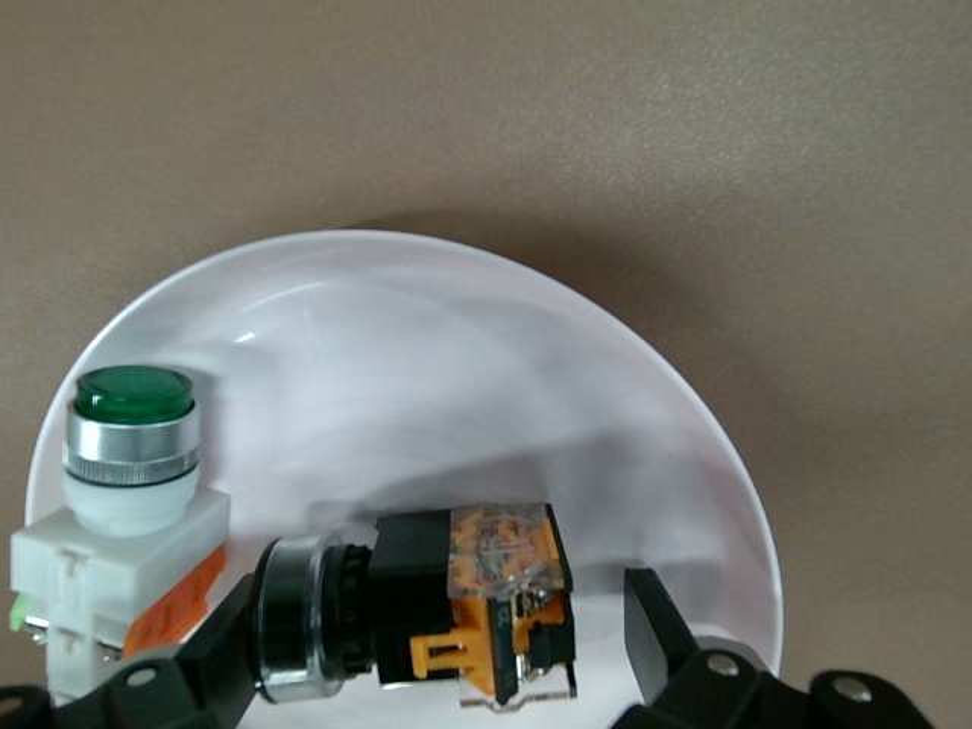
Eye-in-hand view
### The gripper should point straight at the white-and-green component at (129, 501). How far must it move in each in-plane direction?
70 millimeters to the left, then 33 millimeters up

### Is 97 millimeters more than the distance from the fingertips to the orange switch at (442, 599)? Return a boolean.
true

